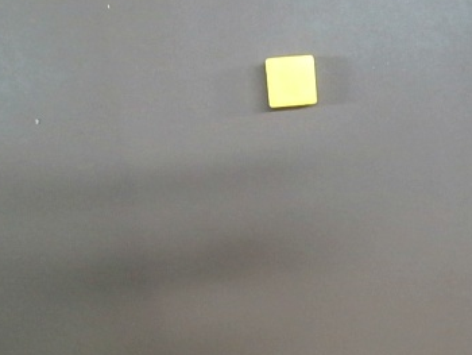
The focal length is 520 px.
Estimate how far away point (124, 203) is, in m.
0.612
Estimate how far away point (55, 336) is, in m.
0.650
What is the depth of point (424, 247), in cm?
62.1
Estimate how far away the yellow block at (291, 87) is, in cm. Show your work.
Actual size ≈ 5.0 cm
Opposite edges: (289, 57), (293, 105)
Size in pixels = sqrt((293 - 289)^2 + (105 - 57)^2) = 48 px
Depth = focal length * actual size / size in pixels = 520 * 5.0 / 48 = 54.2 cm
